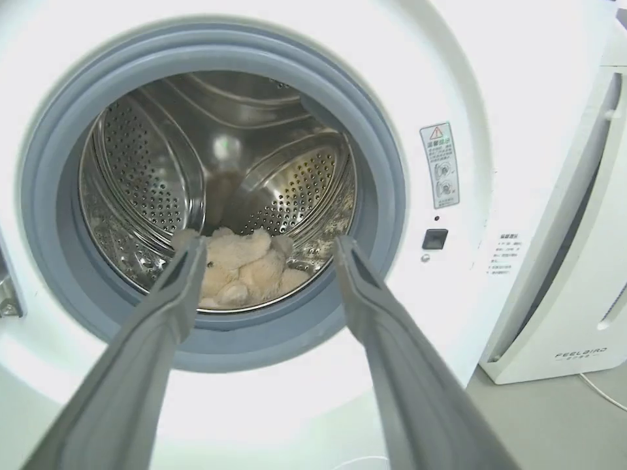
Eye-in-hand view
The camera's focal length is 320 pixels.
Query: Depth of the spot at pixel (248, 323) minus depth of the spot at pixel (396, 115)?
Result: 143 millimeters
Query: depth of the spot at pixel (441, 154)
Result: 295 millimeters
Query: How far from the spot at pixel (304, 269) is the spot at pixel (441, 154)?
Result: 353 millimeters
